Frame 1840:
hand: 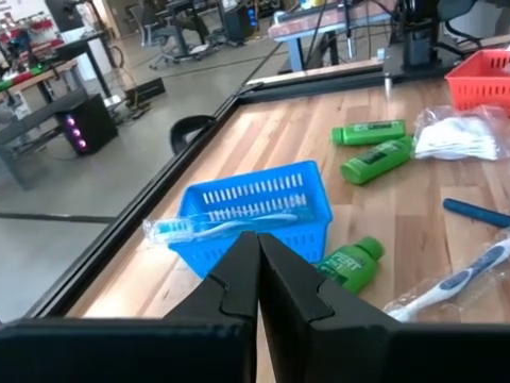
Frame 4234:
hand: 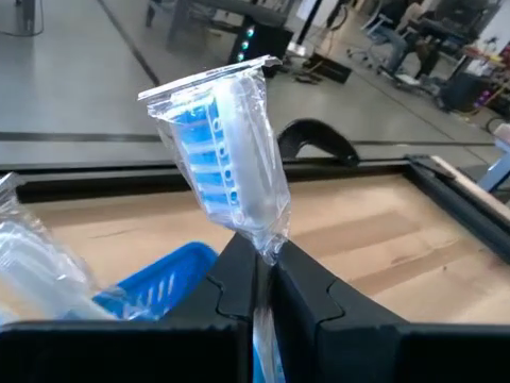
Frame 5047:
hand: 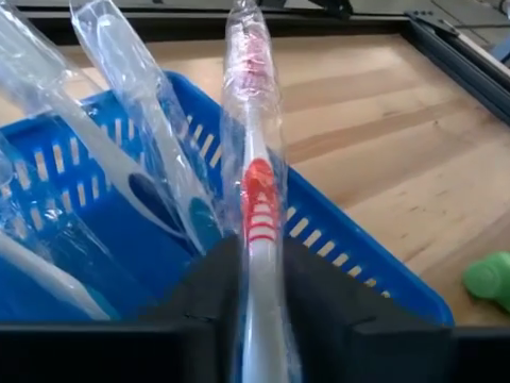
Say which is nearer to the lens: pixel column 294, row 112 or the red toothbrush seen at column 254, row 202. the red toothbrush seen at column 254, row 202
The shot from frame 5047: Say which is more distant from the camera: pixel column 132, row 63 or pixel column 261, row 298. pixel column 132, row 63
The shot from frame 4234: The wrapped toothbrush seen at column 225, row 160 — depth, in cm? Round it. about 9 cm
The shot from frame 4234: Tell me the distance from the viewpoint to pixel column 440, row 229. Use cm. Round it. about 45 cm
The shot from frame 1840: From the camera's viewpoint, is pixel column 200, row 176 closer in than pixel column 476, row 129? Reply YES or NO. NO
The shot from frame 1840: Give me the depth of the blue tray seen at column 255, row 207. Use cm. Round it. about 41 cm
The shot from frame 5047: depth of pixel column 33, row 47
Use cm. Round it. about 10 cm
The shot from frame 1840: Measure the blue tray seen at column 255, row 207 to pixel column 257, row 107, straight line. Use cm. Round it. about 40 cm
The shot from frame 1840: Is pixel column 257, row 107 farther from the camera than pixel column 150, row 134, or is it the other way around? pixel column 150, row 134
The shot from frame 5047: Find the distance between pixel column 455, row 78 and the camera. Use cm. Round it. about 46 cm
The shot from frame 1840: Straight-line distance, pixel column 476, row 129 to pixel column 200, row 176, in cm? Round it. about 37 cm
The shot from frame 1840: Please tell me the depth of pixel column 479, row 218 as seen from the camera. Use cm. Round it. about 33 cm
